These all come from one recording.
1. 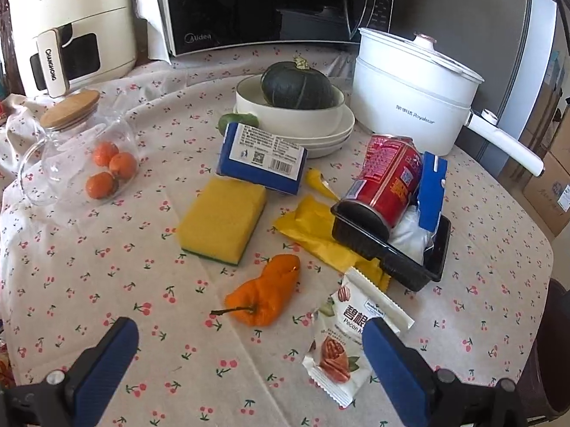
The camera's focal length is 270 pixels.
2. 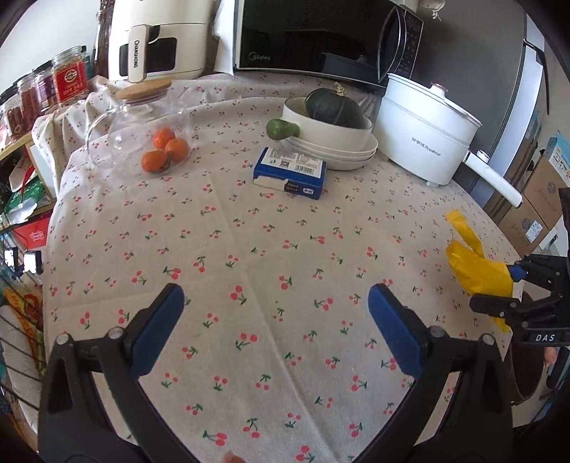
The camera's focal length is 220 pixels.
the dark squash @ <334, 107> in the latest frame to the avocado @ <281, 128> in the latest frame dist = 9.5 cm.
